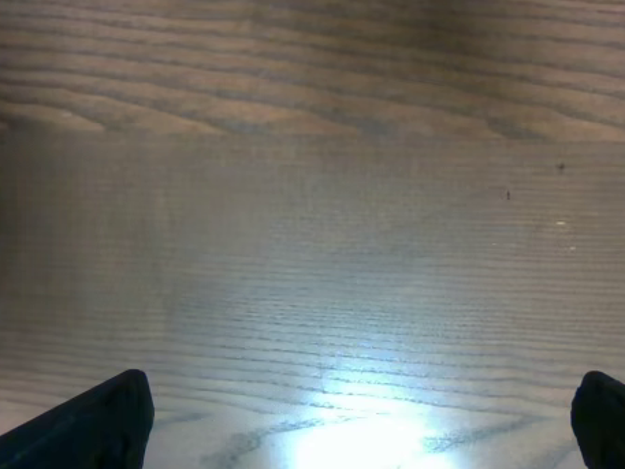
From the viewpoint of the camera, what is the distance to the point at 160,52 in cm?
28.4

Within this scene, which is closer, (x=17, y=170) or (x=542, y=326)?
(x=542, y=326)

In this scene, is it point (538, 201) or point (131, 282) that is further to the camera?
point (131, 282)

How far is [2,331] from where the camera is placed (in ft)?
0.996

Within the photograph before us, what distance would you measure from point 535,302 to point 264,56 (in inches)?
9.06

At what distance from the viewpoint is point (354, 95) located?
27.4cm

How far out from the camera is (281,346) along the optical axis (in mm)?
287

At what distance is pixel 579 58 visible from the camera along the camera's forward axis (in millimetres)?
260

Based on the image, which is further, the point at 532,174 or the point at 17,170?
the point at 17,170

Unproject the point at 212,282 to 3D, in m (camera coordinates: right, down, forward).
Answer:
(-0.062, 0.030, 0.289)

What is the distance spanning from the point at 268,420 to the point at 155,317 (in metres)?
0.098

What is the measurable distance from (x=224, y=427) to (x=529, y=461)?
202 millimetres

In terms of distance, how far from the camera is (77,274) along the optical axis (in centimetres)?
29.7

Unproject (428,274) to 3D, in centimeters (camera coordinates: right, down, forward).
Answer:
(7.4, 2.5, 27.6)

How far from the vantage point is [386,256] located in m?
0.278

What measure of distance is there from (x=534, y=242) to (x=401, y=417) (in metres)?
0.142

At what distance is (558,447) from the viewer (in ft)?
0.898

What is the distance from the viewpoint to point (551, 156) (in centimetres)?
26.5

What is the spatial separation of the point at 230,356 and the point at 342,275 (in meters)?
0.089

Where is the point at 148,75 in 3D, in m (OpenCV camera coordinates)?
(-0.100, -0.098, 0.285)

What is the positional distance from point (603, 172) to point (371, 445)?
0.755 feet
